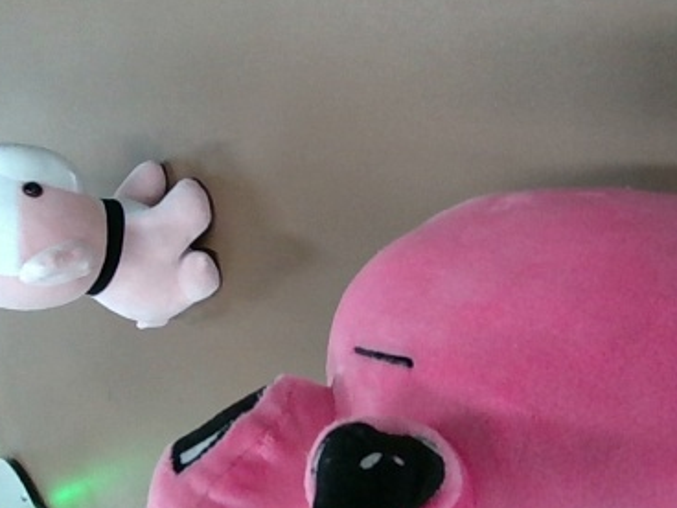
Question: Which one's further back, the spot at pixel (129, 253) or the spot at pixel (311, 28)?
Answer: The spot at pixel (129, 253).

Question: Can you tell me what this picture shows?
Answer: A large bright pink plush toy and a smaller pale pink and white animal figure with a black collar lie on a plain brownish surface, with a faint green glow near the lower left corner.

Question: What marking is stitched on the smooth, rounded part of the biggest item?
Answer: There is a short, dark stitched line on it.

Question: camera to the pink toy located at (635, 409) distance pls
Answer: About 172 mm.

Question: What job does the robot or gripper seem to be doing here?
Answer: It may be getting ready to pick up or move one of the soft toys, but no grasp is visible yet.

